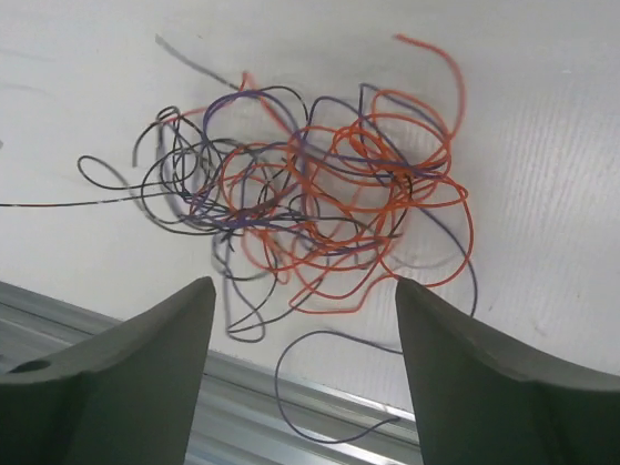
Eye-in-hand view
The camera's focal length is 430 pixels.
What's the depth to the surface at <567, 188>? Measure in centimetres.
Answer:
About 24.5 cm.
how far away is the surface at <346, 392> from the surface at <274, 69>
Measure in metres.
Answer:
Around 0.230 m, point to point.
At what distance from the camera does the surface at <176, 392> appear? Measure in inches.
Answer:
It's 4.1 in away.
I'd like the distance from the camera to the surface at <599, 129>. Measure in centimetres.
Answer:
23.6 cm or so.
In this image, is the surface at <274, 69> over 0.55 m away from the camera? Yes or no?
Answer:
No.
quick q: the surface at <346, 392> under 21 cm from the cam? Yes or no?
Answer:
No.
